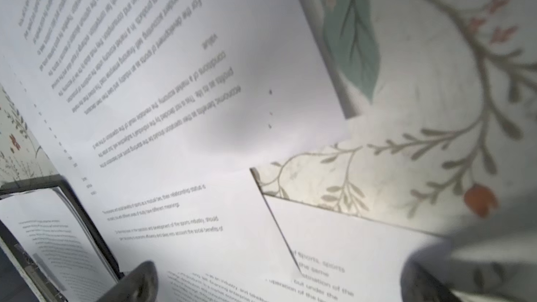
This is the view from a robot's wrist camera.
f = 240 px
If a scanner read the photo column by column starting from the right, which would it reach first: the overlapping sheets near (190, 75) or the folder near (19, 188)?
The overlapping sheets
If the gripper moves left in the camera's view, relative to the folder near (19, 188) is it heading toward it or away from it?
Toward it
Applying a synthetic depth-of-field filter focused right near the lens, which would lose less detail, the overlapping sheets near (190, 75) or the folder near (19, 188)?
The overlapping sheets
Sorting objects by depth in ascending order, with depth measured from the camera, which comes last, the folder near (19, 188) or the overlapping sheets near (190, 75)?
The folder
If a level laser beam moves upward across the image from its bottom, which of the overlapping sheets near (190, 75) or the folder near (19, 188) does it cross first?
The folder
